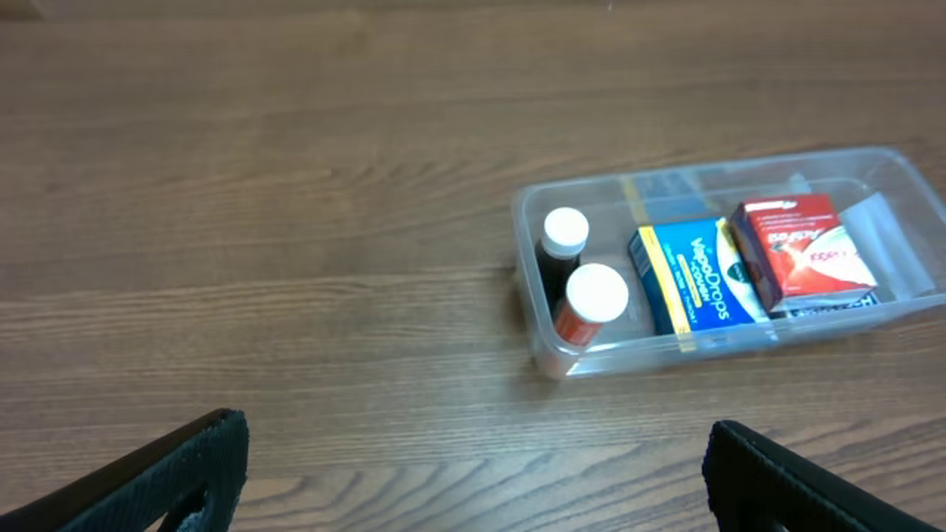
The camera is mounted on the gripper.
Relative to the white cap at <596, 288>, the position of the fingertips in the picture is lower.
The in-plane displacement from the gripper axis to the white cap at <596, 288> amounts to 7 cm to the right and 6 cm down.
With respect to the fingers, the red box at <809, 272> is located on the right.
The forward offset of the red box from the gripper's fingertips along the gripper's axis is 25 cm.
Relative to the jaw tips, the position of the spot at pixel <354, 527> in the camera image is lower.
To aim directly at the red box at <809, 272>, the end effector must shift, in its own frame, down.
